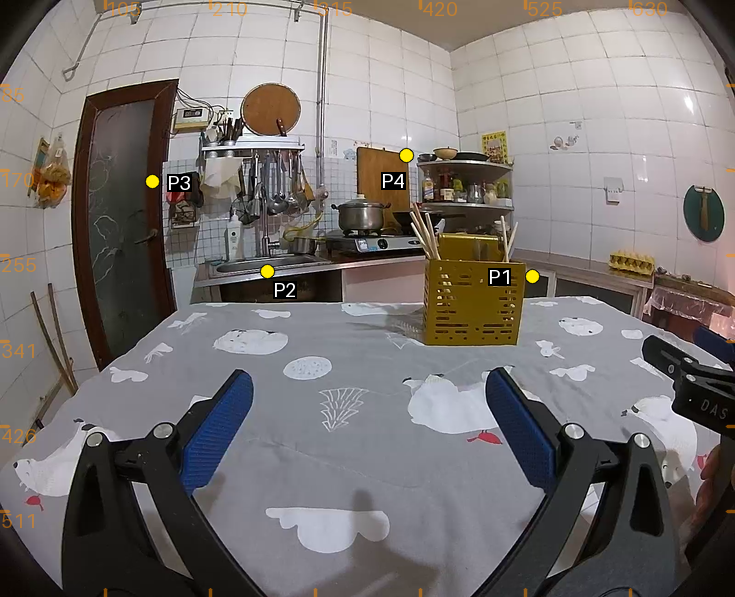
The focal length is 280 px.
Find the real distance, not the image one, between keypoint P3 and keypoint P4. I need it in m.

approx. 1.71m

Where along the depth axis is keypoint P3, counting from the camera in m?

approx. 1.12m

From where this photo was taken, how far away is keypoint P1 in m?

approx. 1.35m

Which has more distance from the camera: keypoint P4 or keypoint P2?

keypoint P4

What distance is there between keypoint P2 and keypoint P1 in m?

approx. 1.31m

